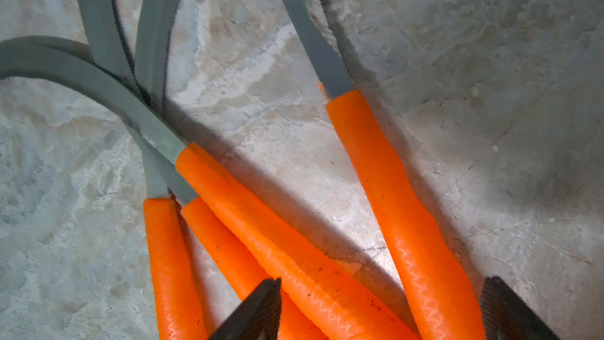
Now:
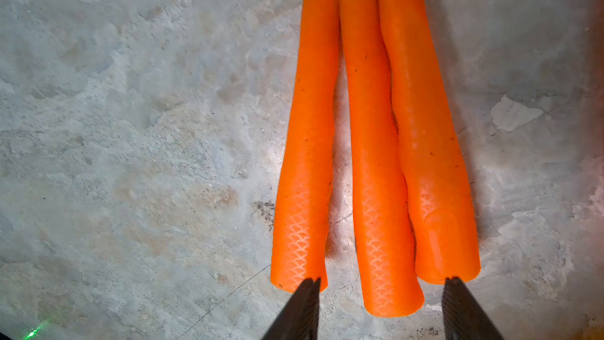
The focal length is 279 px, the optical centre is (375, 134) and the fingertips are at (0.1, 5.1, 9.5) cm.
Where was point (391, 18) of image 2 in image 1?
[223, 212]
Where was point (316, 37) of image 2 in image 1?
[163, 243]
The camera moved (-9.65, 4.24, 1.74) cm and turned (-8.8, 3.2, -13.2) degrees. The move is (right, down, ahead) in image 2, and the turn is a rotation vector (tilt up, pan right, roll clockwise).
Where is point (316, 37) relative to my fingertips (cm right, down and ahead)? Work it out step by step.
In image 1: (163, 243)
Lens distortion: small
With the camera's turn undone = (163, 243) rotated by (8.8, -3.2, 13.2) degrees = (130, 148)
Parallax in x = 130 − 316 = -186 px
Pixels from centre = 130 − 375 = -245 px
Depth = (focal length × move right − pixels from centre × move ahead) / parallax = (279 × (-9.65) − (-245) × 1.74) / (-186) = (-2692.35 − (-426.3)) / (-186) = -2266.05 / (-186) = 12.2 cm
Right of the camera ≈ -2.6 cm
Down from the camera ≈ -4.0 cm
From the fingertips = (right, down, depth) − fingertips = (-2.6, -4.0, 12.2) − (0.1, 5.1, 9.5) = (-2.7, -9.1, 2.7) cm
If I closed now, would that point be between the fingertips? no
